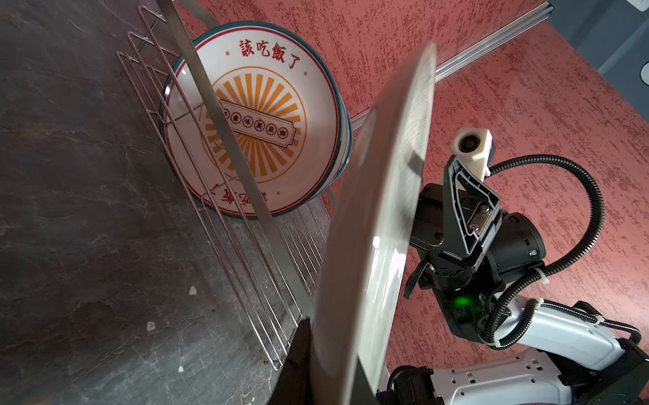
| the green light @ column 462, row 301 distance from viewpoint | 27.8 cm |
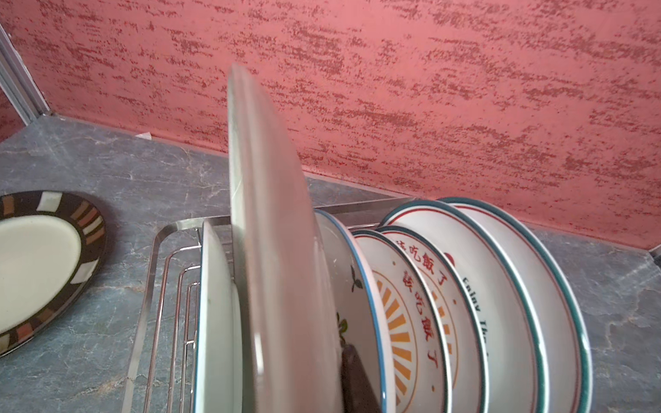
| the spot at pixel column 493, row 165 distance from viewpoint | 47.7 cm |
